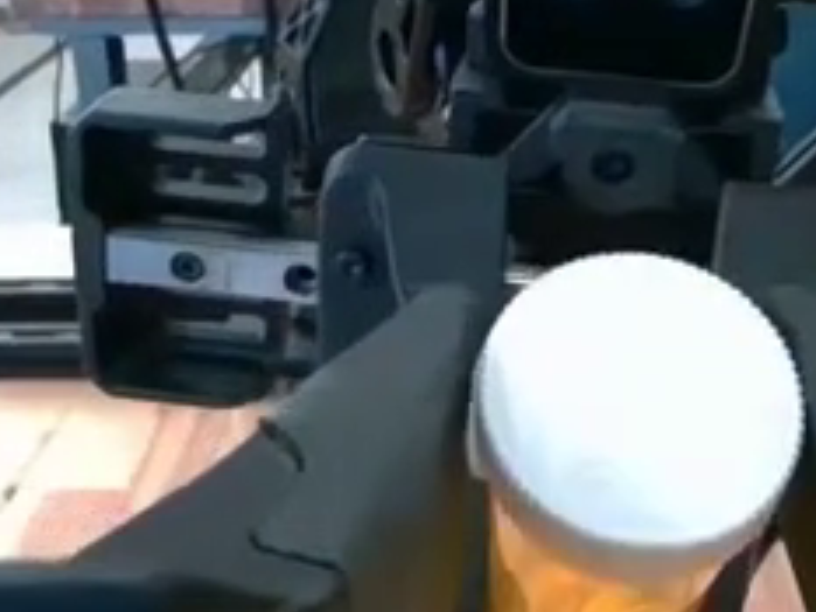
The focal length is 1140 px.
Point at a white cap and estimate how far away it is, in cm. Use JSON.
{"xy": [520, 445], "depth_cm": 8.4}
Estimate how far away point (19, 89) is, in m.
3.68
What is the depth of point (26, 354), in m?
0.55
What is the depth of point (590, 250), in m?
0.19
